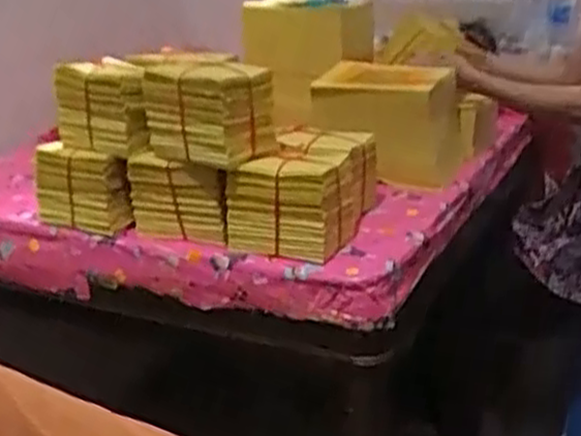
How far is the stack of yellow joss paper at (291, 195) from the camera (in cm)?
126.8
